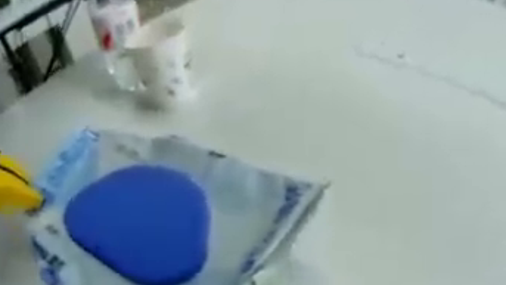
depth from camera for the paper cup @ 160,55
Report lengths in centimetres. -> 29.0cm
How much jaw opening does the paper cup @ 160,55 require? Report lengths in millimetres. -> 58mm
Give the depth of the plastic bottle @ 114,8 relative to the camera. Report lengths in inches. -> 12.4in
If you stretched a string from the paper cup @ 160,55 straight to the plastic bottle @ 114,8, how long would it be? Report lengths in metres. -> 0.102m
